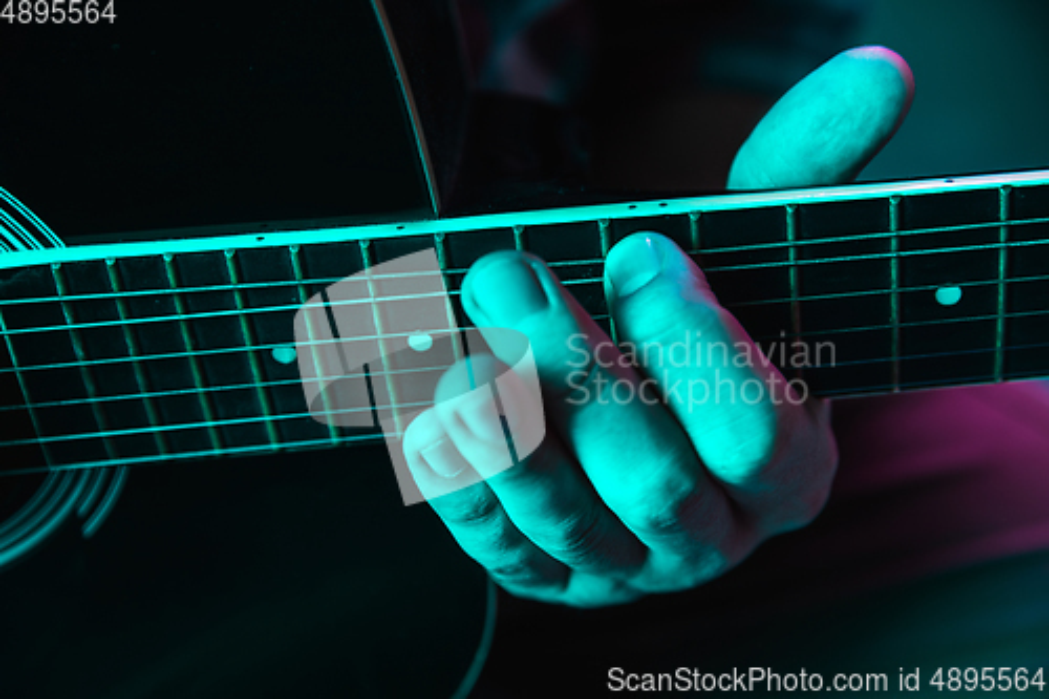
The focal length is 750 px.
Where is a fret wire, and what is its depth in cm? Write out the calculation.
Pixel: (311, 334)
Edges: (292, 246), (334, 441)
Span in the image = sqrt((334 - 292)**2 + (441 - 246)**2) = 199 px
Physical span ~ 5.4 cm
Depth = focal length * physical span / span in the image = 750 * 5.4 / 199 = 20.4 cm
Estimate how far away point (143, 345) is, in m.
0.216
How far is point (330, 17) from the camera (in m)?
0.211
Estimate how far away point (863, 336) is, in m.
0.217
